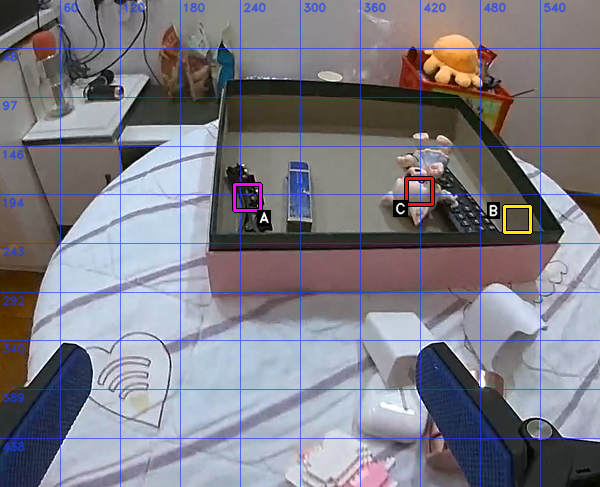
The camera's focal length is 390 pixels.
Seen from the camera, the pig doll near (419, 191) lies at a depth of 31.8cm.
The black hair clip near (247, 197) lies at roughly 32.8cm from the camera.
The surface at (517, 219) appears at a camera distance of 33.5cm.
